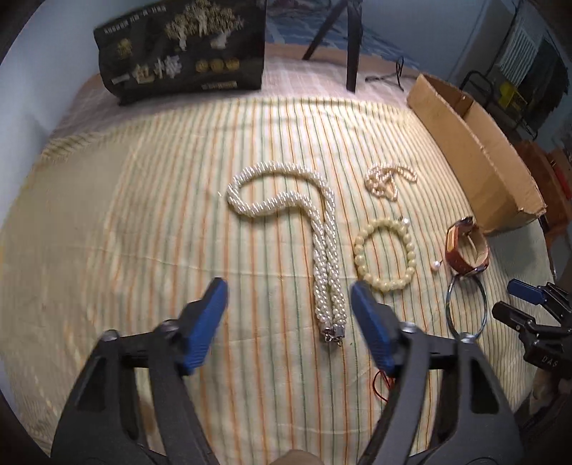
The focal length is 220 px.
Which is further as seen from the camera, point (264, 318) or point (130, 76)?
point (130, 76)

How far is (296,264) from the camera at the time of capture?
0.503 ft

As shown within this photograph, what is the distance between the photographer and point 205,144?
194 mm

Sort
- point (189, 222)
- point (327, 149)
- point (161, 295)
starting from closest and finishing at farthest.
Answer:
1. point (161, 295)
2. point (189, 222)
3. point (327, 149)

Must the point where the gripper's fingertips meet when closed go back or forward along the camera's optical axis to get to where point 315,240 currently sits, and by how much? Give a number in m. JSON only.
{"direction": "forward", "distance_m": 0.031}

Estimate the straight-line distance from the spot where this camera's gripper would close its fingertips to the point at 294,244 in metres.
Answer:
0.037

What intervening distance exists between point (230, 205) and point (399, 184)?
163mm

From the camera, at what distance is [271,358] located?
12.4 cm

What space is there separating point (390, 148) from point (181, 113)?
0.806 ft

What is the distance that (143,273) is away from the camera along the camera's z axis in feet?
0.444

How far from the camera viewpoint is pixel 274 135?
20.8 centimetres

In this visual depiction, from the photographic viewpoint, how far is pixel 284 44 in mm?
364

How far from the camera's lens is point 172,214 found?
0.159 meters

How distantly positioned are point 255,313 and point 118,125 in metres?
0.282

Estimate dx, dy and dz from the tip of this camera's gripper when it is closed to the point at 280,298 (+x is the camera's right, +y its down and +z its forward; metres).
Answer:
(-0.003, 0.013, 0.011)

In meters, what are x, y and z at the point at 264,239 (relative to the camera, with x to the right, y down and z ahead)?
(-0.016, 0.009, 0.159)

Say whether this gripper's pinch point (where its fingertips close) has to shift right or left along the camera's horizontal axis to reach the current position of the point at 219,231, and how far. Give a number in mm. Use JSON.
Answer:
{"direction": "left", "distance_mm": 49}

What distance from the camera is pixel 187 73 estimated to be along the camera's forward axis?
212mm

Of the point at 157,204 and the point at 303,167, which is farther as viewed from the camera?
the point at 303,167

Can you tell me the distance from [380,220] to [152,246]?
0.602 ft

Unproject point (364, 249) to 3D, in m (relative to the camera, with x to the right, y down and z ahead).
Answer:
(0.059, 0.018, 0.161)

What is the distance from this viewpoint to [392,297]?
0.485ft

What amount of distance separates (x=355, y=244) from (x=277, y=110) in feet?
0.560

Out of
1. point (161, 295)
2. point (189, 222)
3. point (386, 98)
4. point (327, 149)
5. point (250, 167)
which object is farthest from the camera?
point (386, 98)

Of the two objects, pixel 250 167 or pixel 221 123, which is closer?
pixel 250 167

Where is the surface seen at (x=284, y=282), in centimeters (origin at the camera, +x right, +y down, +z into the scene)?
(-0.2, 3.8, 14.6)

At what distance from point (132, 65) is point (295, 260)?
32.0 cm
